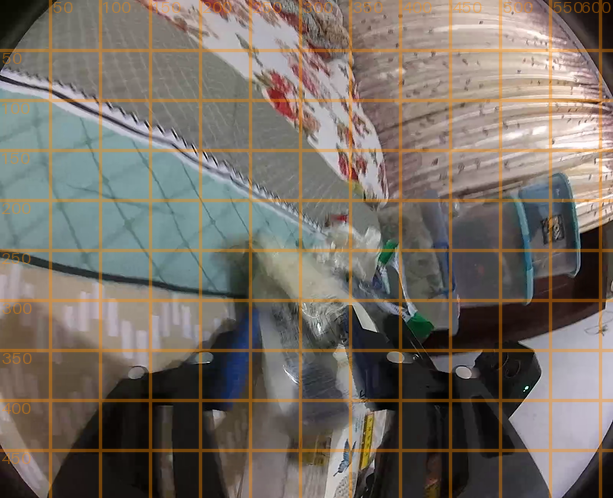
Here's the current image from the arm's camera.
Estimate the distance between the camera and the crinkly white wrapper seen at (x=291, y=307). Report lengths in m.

Its depth is about 0.123 metres.

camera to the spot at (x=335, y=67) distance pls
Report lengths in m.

1.008 metres.

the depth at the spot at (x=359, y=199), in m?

Maybe 0.503 metres.

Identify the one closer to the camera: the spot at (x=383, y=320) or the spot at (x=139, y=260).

The spot at (x=139, y=260) is closer.

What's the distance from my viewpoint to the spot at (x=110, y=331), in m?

It's about 0.072 metres away.

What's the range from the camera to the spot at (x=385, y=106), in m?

It's about 1.176 metres away.

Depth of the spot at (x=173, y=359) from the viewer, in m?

I'd say 0.095 metres.

